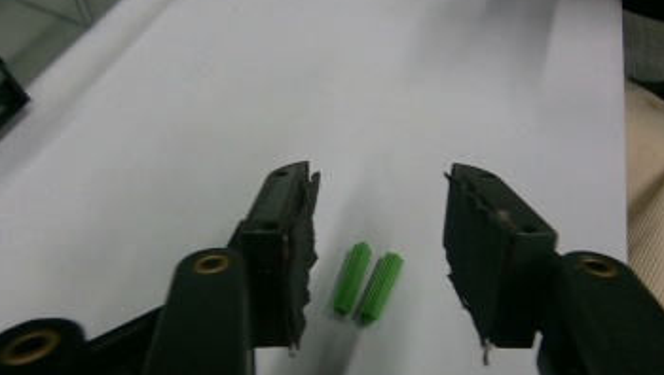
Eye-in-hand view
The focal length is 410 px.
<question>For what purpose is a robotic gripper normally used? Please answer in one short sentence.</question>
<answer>It is normally used to grasp and hold objects.</answer>
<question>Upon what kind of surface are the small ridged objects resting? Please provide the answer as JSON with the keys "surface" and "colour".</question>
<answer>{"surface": "smooth, flat tabletop", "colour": "white"}</answer>
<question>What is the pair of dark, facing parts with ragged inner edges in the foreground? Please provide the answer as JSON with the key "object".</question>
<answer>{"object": "gripper jaws"}</answer>
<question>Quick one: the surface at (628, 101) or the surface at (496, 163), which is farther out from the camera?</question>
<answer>the surface at (628, 101)</answer>
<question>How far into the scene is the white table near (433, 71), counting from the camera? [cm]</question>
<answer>20.0 cm</answer>
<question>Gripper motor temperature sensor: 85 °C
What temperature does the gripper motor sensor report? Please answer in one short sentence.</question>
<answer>The gripper motor temperature sensor reports 85 °C.</answer>
